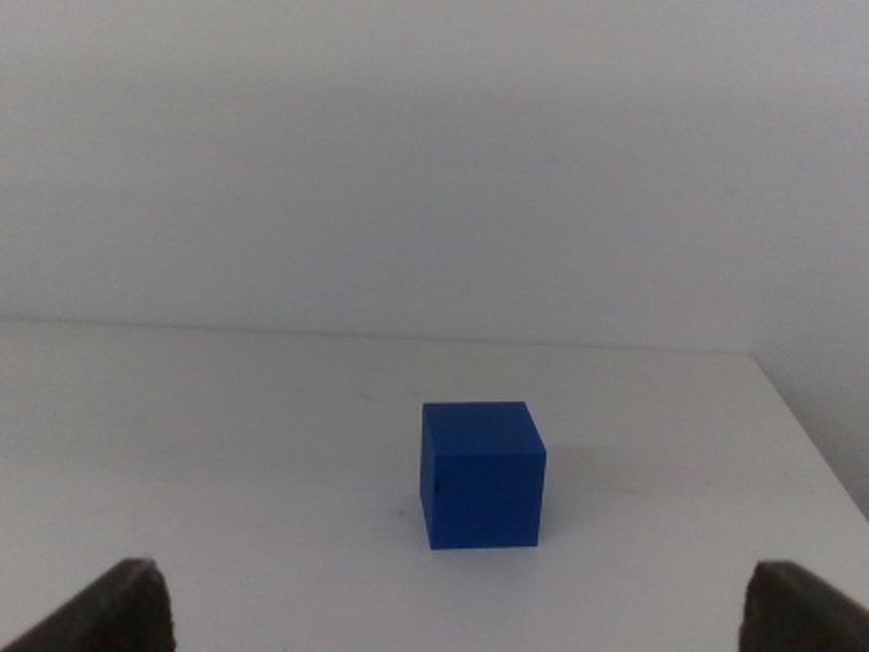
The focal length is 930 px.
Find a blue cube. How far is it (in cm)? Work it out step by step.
Location: (483, 475)
Edges: (484, 402), (484, 547)
Span in the image = 547 - 402 = 145 px
Real span: about 6.8 cm
Depth = focal length * real span / span in the image = 930 * 6.8 / 145 = 43.6 cm
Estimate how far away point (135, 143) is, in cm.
62.4
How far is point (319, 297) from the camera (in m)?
0.661
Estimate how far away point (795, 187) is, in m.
0.606
